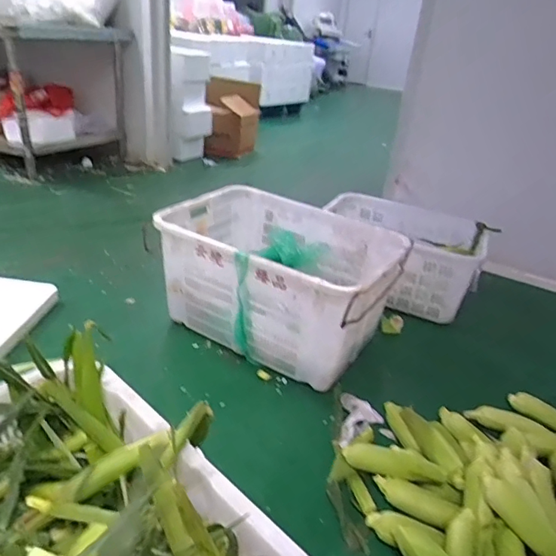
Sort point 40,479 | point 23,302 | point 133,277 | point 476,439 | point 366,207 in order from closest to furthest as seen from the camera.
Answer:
point 40,479, point 476,439, point 23,302, point 133,277, point 366,207

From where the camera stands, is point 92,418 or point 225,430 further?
point 225,430

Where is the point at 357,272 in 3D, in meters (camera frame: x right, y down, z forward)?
(0.274, -0.020, 1.645)

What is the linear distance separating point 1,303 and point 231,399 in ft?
2.55

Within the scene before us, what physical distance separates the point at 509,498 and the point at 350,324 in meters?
0.50

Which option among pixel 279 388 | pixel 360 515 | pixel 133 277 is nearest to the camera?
pixel 360 515

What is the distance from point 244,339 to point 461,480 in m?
0.66

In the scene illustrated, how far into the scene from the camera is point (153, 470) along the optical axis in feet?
1.76

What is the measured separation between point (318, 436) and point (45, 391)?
2.422 ft

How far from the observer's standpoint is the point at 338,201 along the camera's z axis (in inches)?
78.91

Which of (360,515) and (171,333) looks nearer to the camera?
(360,515)

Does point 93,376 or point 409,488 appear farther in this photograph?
point 409,488

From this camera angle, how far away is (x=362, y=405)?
4.160 ft

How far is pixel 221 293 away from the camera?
137.2cm

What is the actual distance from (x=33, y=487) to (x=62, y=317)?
3.247 feet

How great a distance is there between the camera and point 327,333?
1222 mm

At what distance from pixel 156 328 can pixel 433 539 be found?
100.8cm

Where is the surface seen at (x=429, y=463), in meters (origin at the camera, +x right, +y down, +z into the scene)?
(0.324, 0.397, 1.017)

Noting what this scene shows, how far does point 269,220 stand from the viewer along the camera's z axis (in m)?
1.69

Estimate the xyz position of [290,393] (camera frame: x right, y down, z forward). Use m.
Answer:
(0.034, 0.321, 1.326)

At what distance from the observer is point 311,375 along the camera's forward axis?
1319mm

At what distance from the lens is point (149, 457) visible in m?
0.54

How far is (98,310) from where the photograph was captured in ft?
5.29
